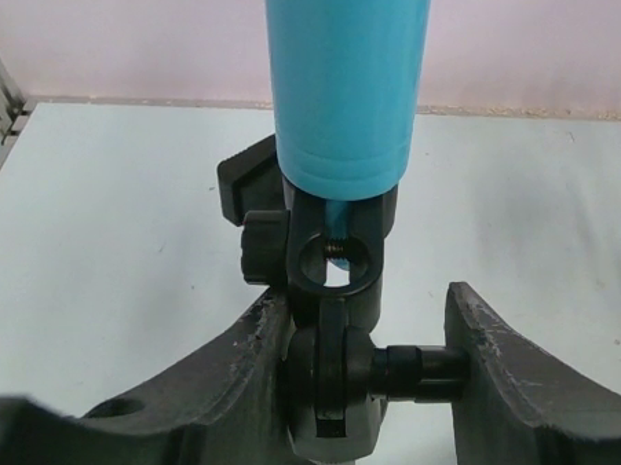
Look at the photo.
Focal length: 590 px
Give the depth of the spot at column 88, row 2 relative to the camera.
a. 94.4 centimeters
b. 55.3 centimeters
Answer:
b.
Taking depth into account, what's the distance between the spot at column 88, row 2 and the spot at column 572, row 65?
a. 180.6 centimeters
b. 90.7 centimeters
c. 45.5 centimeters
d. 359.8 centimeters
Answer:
c.
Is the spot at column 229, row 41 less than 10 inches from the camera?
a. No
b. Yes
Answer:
a.
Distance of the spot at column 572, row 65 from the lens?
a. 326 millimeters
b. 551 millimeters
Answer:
b.
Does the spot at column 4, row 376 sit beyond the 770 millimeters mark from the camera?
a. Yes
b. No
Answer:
b.
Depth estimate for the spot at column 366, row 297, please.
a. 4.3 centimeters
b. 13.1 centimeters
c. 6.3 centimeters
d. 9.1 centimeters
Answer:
b.
